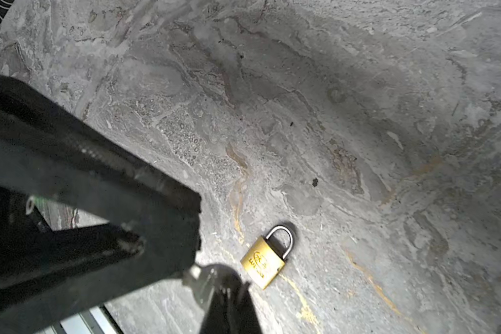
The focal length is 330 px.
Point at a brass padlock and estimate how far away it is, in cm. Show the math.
Position in the image: (264, 263)
Endpoints: (255, 242), (283, 265)
Apparent span = √((283 − 255)² + (265 − 242)²) = 36 px
Real span ≈ 2.4 cm
Distance from the camera = focal length × real span / apparent span = 330 × 2.4 / 36 = 22.0 cm
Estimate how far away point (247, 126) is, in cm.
27.6
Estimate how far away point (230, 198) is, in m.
0.267
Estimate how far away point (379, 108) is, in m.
0.237
